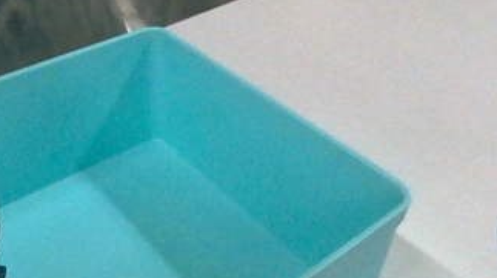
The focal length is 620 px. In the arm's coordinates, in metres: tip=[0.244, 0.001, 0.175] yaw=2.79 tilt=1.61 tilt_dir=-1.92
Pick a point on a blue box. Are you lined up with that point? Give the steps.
Blue box: at (159, 195)
Where the gripper would land if lowered straight down: below the picture
Error right in the picture ≈ -0.043 m
Error up in the picture ≈ 0.273 m
Picture right, in the arm's axes = (cos(yaw), sin(yaw)) = (cos(2.79), sin(2.79)) = (-0.939, 0.344)
Picture up, in the arm's axes = (-sin(yaw), cos(yaw)) = (-0.344, -0.939)
Move = error right × picture right + error up × picture up = -0.043 × (-0.939, 0.344) + 0.273 × (-0.344, -0.939) = (-0.054, -0.271) m
Goal = tip + move = (0.244, 0.001) + (-0.054, -0.271) = (0.190, -0.270) m
Length of the move = √((-0.054)² + (-0.271)²) = 0.276 m
Lined up (within 0.02 m)? 0.276 ≥ 0.02, so no
